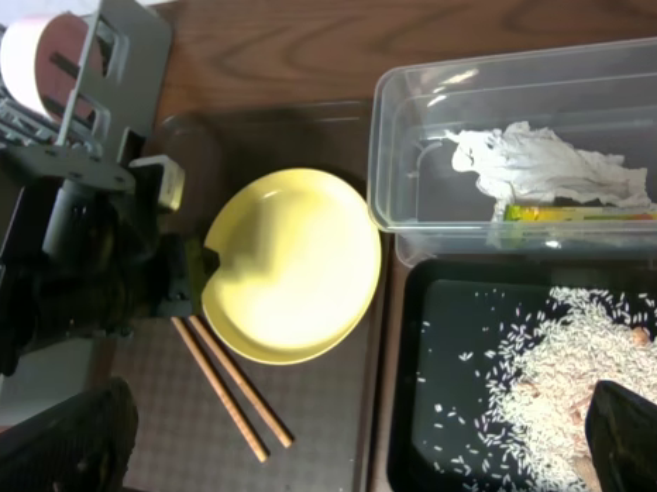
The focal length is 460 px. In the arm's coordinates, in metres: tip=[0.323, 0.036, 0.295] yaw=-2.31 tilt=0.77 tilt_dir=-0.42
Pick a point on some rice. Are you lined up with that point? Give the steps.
Rice: pixel (560, 370)
Going straight down, the gripper lands at: (463, 399)
Offset right in the picture: about 0.075 m
Offset up in the picture: about 0.022 m
Picture right, in the arm's axes = (cos(yaw), sin(yaw)) = (cos(-2.31), sin(-2.31)) = (-0.674, -0.739)
Picture up, in the arm's axes = (-sin(yaw), cos(yaw)) = (0.739, -0.674)
Move = offset right * picture right + offset up * picture up = 0.075 * (-0.674, -0.739) + 0.022 * (0.739, -0.674) = (-0.034, -0.070) m
Target = tip + move = (0.323, 0.036) + (-0.034, -0.070) = (0.289, -0.034) m
Length of the move = sqrt((-0.034)^2 + (-0.070)^2) = 0.078 m
Lined up (within 0.02 m)? 0.078 >= 0.02, so no
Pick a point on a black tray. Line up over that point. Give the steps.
Black tray: pixel (444, 324)
Going straight down, the gripper lands at: (463, 399)
Offset right in the picture: about -0.012 m
Offset up in the picture: about 0.061 m
Picture right, in the arm's axes = (cos(yaw), sin(yaw)) = (cos(-2.31), sin(-2.31)) = (-0.674, -0.739)
Picture up, in the arm's axes = (-sin(yaw), cos(yaw)) = (0.739, -0.674)
Move = offset right * picture right + offset up * picture up = -0.012 * (-0.674, -0.739) + 0.061 * (0.739, -0.674) = (0.053, -0.032) m
Target = tip + move = (0.323, 0.036) + (0.053, -0.032) = (0.376, 0.004) m
Length of the move = sqrt(0.053^2 + (-0.032)^2) = 0.062 m
Already lined up (within 0.02 m)? 0.062 >= 0.02, so no
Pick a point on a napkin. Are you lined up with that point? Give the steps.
Napkin: pixel (544, 160)
Going straight down, the gripper lands at: (463, 399)
Offset right in the picture: about 0.079 m
Offset up in the picture: about 0.190 m
Picture right, in the arm's axes = (cos(yaw), sin(yaw)) = (cos(-2.31), sin(-2.31)) = (-0.674, -0.739)
Picture up, in the arm's axes = (-sin(yaw), cos(yaw)) = (0.739, -0.674)
Move = offset right * picture right + offset up * picture up = 0.079 * (-0.674, -0.739) + 0.190 * (0.739, -0.674) = (0.087, -0.186) m
Target = tip + move = (0.323, 0.036) + (0.087, -0.186) = (0.410, -0.150) m
Length of the move = sqrt(0.087^2 + (-0.186)^2) = 0.205 m
Lined up (within 0.02 m)? 0.205 >= 0.02, so no
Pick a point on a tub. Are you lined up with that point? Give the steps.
Tub: pixel (394, 155)
Going straight down, the gripper lands at: (463, 399)
Offset right in the picture: about -0.034 m
Offset up in the picture: about 0.176 m
Picture right, in the arm's axes = (cos(yaw), sin(yaw)) = (cos(-2.31), sin(-2.31)) = (-0.674, -0.739)
Picture up, in the arm's axes = (-sin(yaw), cos(yaw)) = (0.739, -0.674)
Move = offset right * picture right + offset up * picture up = -0.034 * (-0.674, -0.739) + 0.176 * (0.739, -0.674) = (0.153, -0.093) m
Target = tip + move = (0.323, 0.036) + (0.153, -0.093) = (0.476, -0.057) m
Length of the move = sqrt(0.153^2 + (-0.093)^2) = 0.179 m
Lined up (within 0.02 m)? 0.179 >= 0.02, so no
